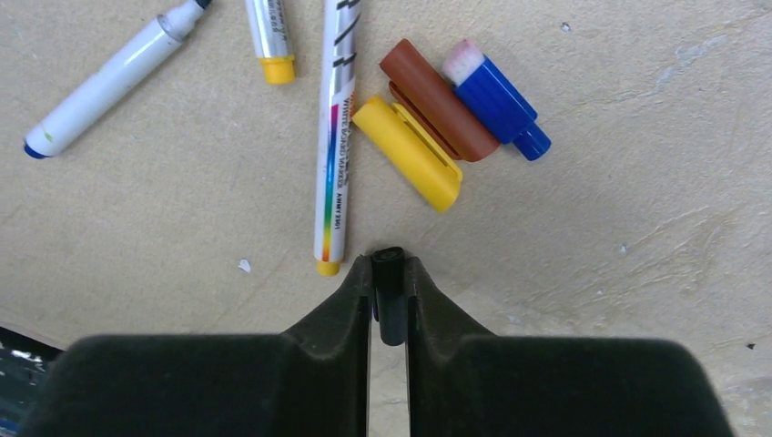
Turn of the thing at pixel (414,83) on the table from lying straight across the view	45°
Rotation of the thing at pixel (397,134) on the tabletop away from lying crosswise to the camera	45°
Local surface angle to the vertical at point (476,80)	89°
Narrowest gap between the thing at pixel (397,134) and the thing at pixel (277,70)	2.1 centimeters
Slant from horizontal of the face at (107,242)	0°
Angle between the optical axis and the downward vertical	27°
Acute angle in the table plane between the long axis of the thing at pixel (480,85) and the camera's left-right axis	43°
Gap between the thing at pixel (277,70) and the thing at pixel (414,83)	2.6 centimeters
